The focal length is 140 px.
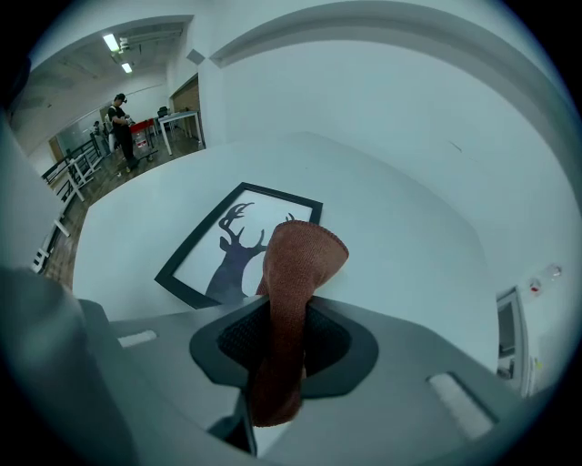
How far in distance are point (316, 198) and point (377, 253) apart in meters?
0.137

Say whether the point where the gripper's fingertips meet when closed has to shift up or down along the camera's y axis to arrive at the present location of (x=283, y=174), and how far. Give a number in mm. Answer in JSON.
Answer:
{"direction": "up", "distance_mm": 172}

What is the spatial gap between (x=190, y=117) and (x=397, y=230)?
418.3 cm

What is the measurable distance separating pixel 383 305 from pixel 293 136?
2.065 ft

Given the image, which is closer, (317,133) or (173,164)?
(173,164)

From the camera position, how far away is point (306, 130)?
765 millimetres

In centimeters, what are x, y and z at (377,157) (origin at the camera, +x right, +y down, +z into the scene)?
(43.1, -34.7, 56.2)

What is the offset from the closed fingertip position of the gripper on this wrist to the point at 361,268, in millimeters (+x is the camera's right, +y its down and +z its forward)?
(99, -2, 56)

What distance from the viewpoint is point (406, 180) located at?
0.450 metres

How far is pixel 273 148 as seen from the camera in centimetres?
39.3

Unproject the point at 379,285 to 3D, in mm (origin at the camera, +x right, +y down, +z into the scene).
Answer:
(113, 71, 148)

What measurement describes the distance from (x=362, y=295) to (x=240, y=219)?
18.3cm

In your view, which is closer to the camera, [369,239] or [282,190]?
[369,239]

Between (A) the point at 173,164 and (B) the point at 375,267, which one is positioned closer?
(B) the point at 375,267

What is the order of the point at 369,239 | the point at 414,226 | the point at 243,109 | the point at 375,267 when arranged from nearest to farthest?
the point at 375,267 → the point at 369,239 → the point at 414,226 → the point at 243,109

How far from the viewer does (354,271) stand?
0.517 feet

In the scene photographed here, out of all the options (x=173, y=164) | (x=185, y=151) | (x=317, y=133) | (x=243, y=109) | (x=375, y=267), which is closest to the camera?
(x=375, y=267)

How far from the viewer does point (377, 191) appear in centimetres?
31.1

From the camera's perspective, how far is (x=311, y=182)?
0.280 m

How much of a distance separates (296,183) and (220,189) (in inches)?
5.73

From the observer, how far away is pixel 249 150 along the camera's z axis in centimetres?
36.6

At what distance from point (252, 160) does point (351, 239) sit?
29.4cm

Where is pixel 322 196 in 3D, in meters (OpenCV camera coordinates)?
(0.061, -0.062, 0.251)

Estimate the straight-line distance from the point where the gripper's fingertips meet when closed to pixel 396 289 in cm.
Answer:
15.4

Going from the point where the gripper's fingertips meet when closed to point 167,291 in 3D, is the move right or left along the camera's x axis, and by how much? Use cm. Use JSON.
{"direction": "left", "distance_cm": 12.7}

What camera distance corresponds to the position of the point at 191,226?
0.562 feet

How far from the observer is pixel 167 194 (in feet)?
0.688
